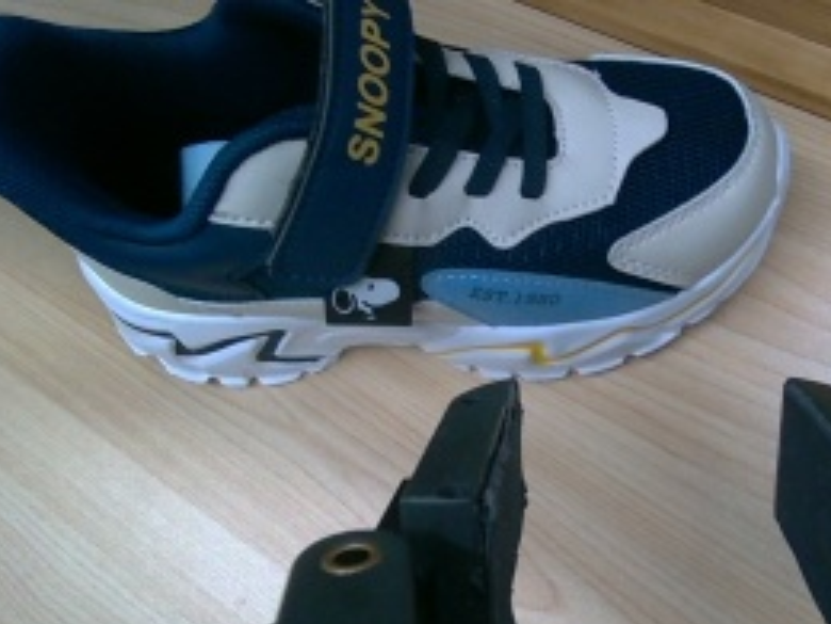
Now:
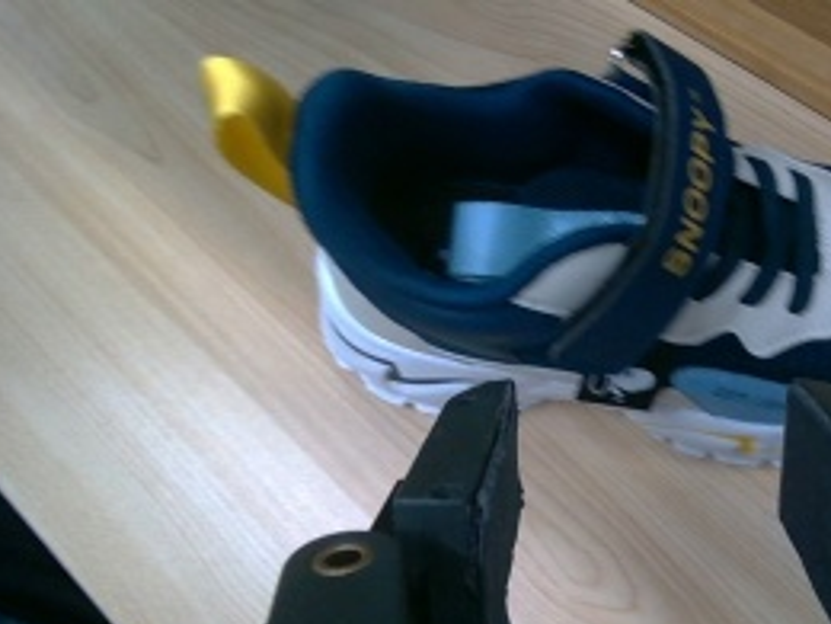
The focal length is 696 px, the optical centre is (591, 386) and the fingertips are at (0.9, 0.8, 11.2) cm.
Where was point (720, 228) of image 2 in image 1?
[414, 115]
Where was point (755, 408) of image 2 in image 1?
[524, 306]
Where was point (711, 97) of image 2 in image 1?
out of view
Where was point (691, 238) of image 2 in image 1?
[373, 123]
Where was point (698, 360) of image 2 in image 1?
[440, 261]
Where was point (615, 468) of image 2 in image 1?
[423, 405]
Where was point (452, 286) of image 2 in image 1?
[162, 221]
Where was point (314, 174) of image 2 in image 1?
out of view
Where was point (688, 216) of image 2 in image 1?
[366, 101]
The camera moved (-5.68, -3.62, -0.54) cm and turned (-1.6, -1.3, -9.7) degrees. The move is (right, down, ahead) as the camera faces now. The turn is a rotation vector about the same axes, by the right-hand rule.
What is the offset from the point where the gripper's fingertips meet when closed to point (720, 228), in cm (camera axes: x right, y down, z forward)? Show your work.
Match in image 1: (414, 115)
Lens distortion: small
With the camera's turn undone = (414, 115) rotated by (1.6, 1.3, 9.7) degrees = (479, 69)
Disparity in x = 479 − 720 = -241 px
Pixels from centre = 479 − 591 = -112 px
Depth = (focal length × move right − pixels from centre × move ahead) / disparity = (696 × (-5.68) − (-112) × (-0.54)) / (-241) = (-3953.28 − 60.48) / (-241) = -4013.76 / (-241) = 16.7 cm
Right of the camera = (x − centre x) × depth / focal length = (720 − 591) × 16.7 / 696 = 3.1 cm
Down from the camera = (y − centre y) × depth / focal length = (228 − 386) × 16.7 / 696 = -3.8 cm
From the fingertips = (right, down, depth) − fingertips = (3.1, -3.8, 16.7) − (0.9, 0.8, 11.2) = (2.2, -4.6, 5.5) cm
Between the fingers? no
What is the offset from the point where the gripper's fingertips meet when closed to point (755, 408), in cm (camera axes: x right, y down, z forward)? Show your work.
Match in image 1: (524, 306)
Lens distortion: small
With the camera's turn undone = (524, 306) rotated by (1.6, 1.3, 9.7) degrees = (556, 278)
Disparity in x = 556 − 755 = -199 px
Pixels from centre = 556 − 591 = -35 px
Depth = (focal length × move right − pixels from centre × move ahead) / disparity = (696 × (-5.68) − (-35) × (-0.54)) / (-199) = (-3953.28 − 18.9) / (-199) = -3972.18 / (-199) = 20.0 cm
Right of the camera = (x − centre x) × depth / focal length = (755 − 591) × 20.0 / 696 = 4.7 cm
Down from the camera = (y − centre y) × depth / focal length = (408 − 386) × 20.0 / 696 = 0.6 cm
From the fingertips = (right, down, depth) − fingertips = (4.7, 0.6, 20.0) − (0.9, 0.8, 11.2) = (3.8, -0.2, 8.8) cm
Between the fingers? no
